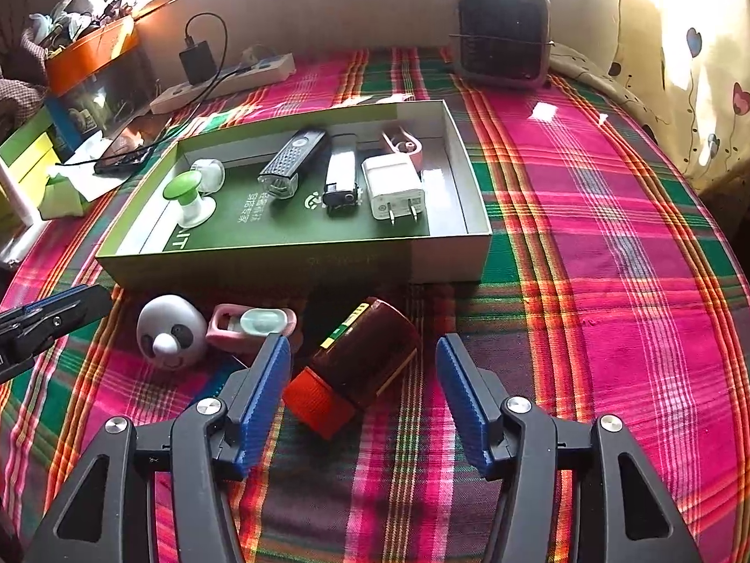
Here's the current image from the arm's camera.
Under the convention that brightness falls off with distance from the lens in a depth image, which object shows up more dimly, the white charger at column 396, row 191 or the red cap at column 309, row 398? Return JSON.
Answer: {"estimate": "the white charger"}
If the image were displayed upside down on a monitor, which of the red cap at column 309, row 398 or the white charger at column 396, row 191 would a viewer see further up the screen? Return JSON.
Answer: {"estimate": "the red cap"}
If depth is the z coordinate along the optical axis, pointing away from the lens, is the depth of the white charger at column 396, row 191 higher than that of the red cap at column 309, row 398? Return JSON.
Answer: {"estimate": "yes"}
